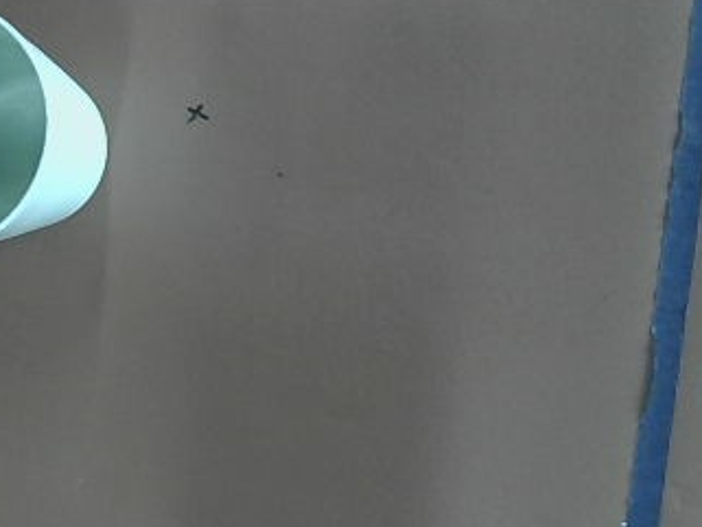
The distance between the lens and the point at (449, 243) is 13.7 in.
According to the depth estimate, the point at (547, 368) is 13.6 in from the camera.
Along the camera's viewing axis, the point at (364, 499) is 13.9 in out.
